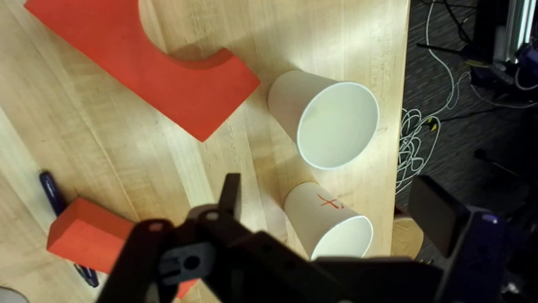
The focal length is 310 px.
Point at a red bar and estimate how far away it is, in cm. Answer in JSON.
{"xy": [88, 244], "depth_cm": 25.9}
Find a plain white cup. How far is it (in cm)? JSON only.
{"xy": [323, 120], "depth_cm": 27.4}
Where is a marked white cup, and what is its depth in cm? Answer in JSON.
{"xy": [328, 223], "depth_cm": 32.0}
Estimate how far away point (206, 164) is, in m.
0.324
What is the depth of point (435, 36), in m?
1.911
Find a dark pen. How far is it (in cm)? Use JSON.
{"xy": [52, 191], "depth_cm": 26.8}
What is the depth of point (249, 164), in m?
0.345
